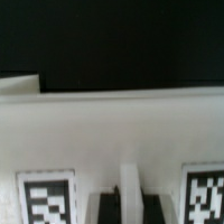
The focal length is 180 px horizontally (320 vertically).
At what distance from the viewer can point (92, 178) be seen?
0.080 m

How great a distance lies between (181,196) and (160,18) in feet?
0.278

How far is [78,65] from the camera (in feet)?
0.462

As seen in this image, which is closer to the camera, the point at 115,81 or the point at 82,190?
the point at 82,190

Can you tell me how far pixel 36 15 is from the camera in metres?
0.136

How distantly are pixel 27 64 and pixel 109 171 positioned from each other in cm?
9.5

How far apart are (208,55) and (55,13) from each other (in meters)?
0.122

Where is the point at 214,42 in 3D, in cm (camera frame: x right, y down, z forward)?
(8.2, -3.2, 13.9)

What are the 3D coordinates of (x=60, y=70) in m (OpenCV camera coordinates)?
(-0.040, -0.019, 0.141)

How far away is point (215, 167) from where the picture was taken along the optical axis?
7.8 cm

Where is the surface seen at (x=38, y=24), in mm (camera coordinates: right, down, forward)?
(-55, -37, 137)

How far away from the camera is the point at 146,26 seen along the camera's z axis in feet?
0.451

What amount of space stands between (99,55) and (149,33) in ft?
0.134

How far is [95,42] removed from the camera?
0.139 m

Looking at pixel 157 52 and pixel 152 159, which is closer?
pixel 152 159

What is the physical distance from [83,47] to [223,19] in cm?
11.1

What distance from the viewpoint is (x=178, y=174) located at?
7.9 cm

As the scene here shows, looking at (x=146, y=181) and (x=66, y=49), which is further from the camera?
(x=66, y=49)

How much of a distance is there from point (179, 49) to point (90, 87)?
0.242 feet

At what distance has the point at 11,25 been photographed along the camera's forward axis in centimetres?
13.7

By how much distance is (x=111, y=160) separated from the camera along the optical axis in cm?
7.8
